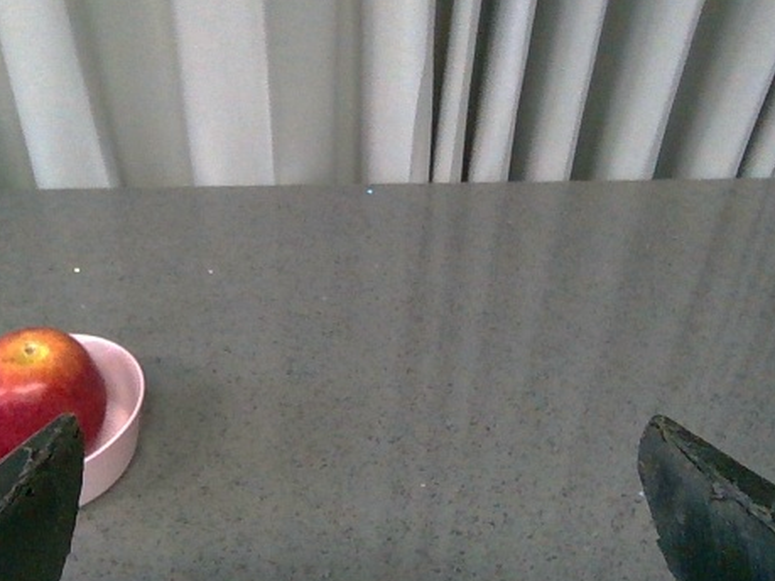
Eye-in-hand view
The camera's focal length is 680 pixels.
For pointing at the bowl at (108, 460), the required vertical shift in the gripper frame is down.
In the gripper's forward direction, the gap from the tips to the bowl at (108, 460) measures 196 millimeters.
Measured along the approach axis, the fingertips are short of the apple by 207 millimeters.
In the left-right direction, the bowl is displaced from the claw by 118 millimeters to the left.
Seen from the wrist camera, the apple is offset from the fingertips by 154 millimeters to the left.
